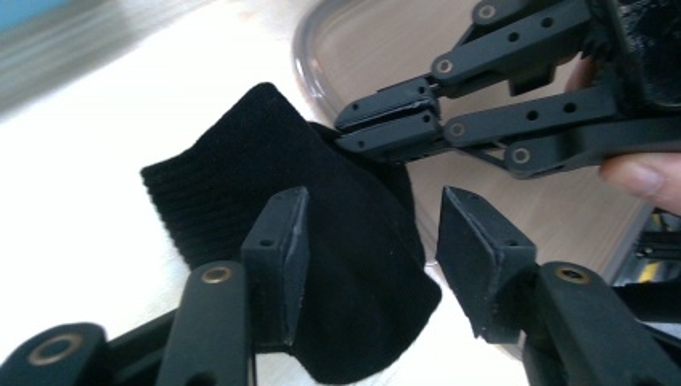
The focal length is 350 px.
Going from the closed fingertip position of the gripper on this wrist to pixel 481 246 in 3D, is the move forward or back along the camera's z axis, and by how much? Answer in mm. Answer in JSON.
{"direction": "back", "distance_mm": 38}

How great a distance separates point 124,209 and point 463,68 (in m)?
0.138

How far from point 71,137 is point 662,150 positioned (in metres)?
0.196

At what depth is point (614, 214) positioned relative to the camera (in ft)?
0.822

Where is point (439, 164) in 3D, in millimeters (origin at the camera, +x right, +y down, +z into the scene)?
(55, -16, 196)

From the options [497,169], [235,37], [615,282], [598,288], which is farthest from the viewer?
[615,282]

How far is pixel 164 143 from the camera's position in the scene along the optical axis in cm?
14.4

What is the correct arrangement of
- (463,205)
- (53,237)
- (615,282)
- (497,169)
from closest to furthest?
(463,205)
(53,237)
(497,169)
(615,282)

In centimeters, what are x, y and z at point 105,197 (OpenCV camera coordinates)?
(-9.1, 0.1, 13.4)

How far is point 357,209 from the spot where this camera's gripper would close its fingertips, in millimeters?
14

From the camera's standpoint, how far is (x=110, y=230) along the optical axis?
0.134 metres

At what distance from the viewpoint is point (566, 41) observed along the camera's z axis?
0.370 feet

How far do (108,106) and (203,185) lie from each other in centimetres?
5.6

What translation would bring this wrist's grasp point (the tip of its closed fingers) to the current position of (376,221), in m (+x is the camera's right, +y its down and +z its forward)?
(0.003, 0.003, 0.013)

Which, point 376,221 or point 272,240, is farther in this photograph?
point 376,221

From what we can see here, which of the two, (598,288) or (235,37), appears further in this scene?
(235,37)

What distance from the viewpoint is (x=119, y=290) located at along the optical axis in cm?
13.3

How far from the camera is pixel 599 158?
4.20 inches

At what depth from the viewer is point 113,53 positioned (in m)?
0.141

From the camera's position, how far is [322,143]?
0.128 m

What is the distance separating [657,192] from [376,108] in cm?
9.1

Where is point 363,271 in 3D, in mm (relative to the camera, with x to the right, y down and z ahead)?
(8, 28, 127)

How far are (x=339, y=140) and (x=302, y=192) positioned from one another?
5.2 centimetres

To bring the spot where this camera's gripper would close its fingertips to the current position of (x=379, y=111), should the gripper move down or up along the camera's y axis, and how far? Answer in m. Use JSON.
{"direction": "up", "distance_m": 0.039}

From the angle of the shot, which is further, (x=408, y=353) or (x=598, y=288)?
(x=408, y=353)

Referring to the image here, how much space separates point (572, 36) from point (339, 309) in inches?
4.69

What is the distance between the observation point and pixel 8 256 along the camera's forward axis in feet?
0.399
